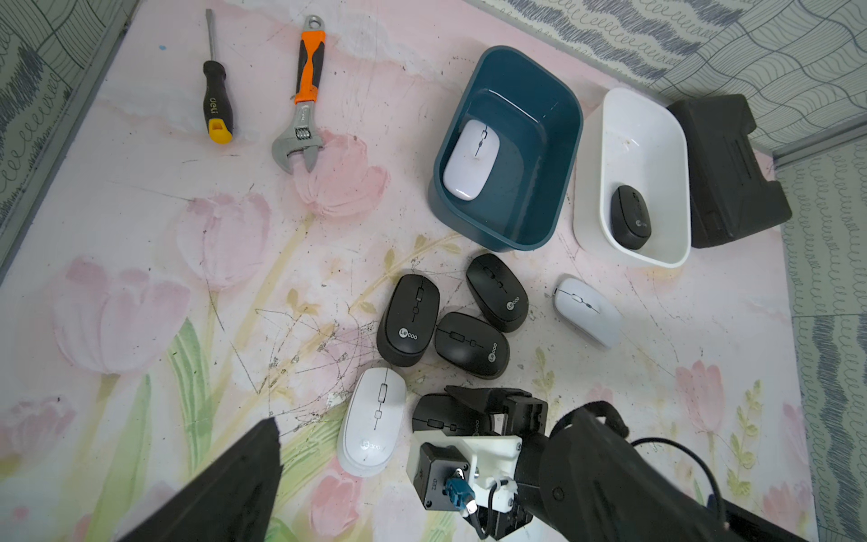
gripper opening for the glossy white mouse at 582,306: 5.6 centimeters
real length of the glossy white mouse at 582,306: 10.9 centimeters
